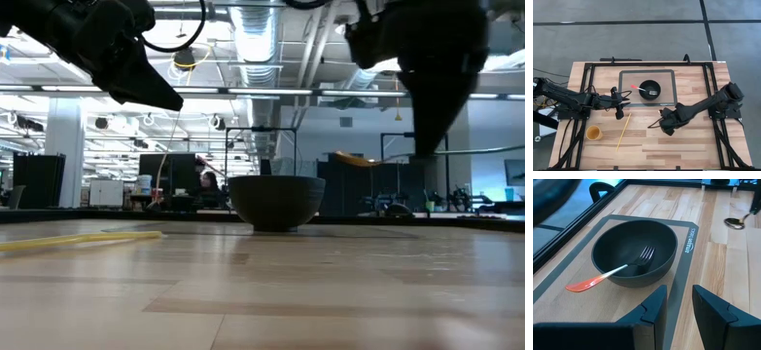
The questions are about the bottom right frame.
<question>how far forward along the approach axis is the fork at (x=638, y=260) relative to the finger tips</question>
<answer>roughly 20.4 centimeters</answer>
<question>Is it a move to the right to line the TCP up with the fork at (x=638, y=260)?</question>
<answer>no</answer>
